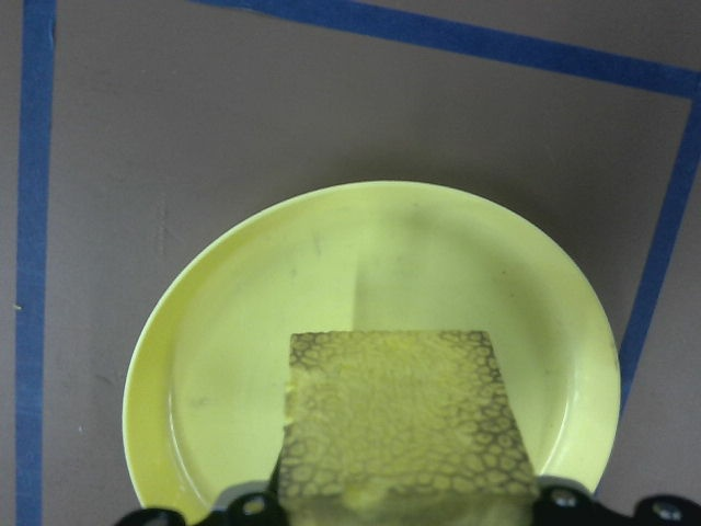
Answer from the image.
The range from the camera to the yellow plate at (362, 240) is 18.6 cm.
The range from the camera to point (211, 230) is 18.5 cm.
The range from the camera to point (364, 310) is 19.5 cm.
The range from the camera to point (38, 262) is 18.2 cm.
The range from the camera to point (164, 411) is 19.3 cm.
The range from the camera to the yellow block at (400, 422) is 12.8 cm.
